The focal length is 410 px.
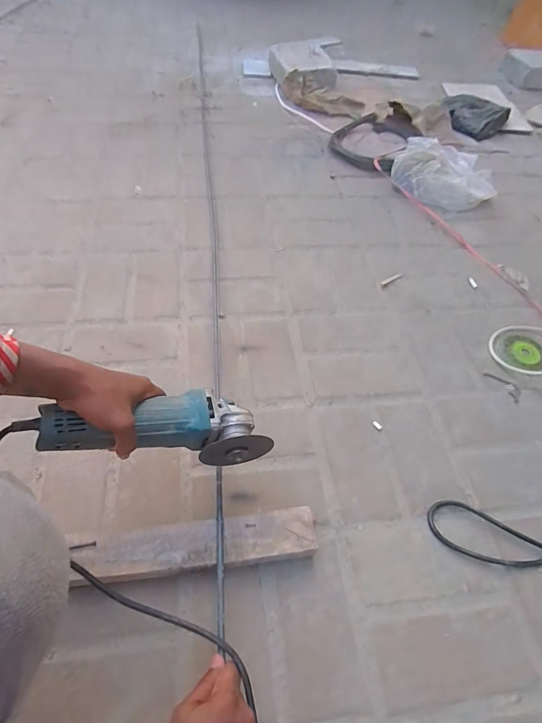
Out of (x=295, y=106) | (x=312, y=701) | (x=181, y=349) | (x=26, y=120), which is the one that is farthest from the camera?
(x=295, y=106)

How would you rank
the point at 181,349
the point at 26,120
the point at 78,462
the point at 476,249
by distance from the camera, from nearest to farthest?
the point at 78,462
the point at 181,349
the point at 476,249
the point at 26,120

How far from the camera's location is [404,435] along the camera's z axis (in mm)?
663

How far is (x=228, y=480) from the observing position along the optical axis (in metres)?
0.59

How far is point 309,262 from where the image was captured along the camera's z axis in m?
0.91

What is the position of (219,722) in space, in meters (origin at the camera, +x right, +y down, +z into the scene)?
(-0.048, 0.335, 0.360)

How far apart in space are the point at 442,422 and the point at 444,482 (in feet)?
0.35

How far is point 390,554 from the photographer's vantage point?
54.6cm

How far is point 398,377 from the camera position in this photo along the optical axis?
2.422ft

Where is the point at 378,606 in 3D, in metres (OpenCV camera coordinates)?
(0.134, 0.309, 0.506)

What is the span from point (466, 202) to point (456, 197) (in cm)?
2.8

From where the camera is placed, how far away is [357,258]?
93.0 cm

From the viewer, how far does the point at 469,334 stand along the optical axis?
823mm

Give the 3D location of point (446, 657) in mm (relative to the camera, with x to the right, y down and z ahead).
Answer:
(210, 355, 483)

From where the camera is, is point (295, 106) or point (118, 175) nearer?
point (118, 175)

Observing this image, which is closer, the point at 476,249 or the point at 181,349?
the point at 181,349

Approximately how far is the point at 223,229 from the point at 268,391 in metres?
0.46

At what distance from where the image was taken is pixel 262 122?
129.4cm

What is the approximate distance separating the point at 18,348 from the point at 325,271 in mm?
649

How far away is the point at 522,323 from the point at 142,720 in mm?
897

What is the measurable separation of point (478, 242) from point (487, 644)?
84.5 cm

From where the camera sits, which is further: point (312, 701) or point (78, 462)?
point (78, 462)

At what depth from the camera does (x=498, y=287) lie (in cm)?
91.2
